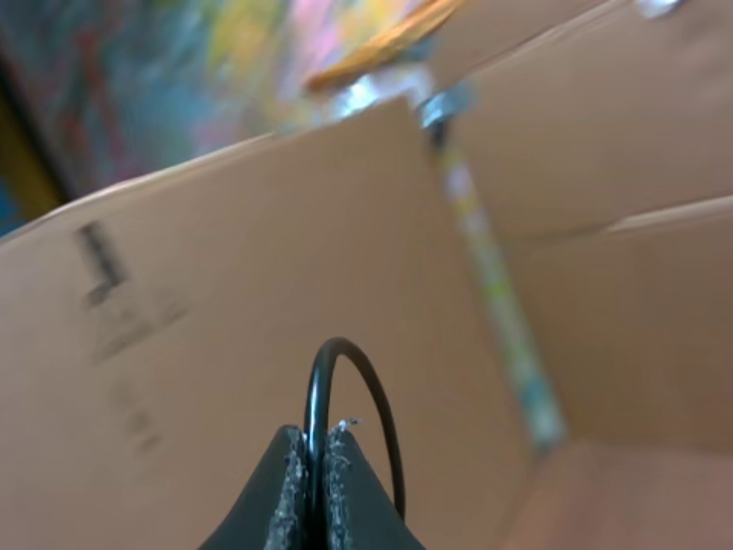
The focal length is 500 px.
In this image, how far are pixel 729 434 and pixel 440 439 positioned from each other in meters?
0.464

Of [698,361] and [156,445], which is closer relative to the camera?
[156,445]

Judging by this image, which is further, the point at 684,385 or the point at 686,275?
the point at 684,385

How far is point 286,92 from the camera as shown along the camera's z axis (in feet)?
3.340

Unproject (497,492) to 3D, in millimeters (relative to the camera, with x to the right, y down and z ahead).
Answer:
(227, 382, 892)

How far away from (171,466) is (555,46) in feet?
2.406

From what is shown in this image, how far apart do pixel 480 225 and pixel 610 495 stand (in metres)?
0.512

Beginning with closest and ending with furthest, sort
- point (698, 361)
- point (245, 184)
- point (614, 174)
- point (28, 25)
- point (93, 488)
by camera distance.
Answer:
1. point (93, 488)
2. point (245, 184)
3. point (614, 174)
4. point (698, 361)
5. point (28, 25)

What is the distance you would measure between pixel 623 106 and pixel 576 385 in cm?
50.6

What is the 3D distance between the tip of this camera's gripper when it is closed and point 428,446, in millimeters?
725

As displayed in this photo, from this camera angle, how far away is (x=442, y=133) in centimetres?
87.3

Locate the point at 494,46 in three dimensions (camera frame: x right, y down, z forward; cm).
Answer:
(18.9, -34.3, 76.3)

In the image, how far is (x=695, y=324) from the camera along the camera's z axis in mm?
789

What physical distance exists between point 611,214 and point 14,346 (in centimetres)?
78.9

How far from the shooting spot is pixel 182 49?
113.1 cm

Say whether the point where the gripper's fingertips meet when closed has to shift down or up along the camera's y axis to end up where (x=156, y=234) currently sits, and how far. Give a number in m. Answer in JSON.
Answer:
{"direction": "up", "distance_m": 0.077}

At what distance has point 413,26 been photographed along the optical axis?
0.811 m

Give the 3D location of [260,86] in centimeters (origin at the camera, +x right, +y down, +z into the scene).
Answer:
(-22.9, -40.4, 104.7)

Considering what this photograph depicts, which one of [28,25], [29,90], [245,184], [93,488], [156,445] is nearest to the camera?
[93,488]

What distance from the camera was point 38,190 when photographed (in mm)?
1839

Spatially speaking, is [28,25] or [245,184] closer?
[245,184]

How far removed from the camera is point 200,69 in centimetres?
112.6

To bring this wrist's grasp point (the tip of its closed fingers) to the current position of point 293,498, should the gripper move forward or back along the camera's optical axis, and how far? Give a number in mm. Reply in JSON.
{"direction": "back", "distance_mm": 28}

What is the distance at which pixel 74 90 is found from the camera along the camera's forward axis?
1471 millimetres

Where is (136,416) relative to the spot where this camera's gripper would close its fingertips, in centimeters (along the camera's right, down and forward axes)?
(-22.3, 10.9, 38.8)

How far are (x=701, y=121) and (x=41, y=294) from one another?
79.5 centimetres

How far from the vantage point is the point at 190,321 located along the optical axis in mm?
536
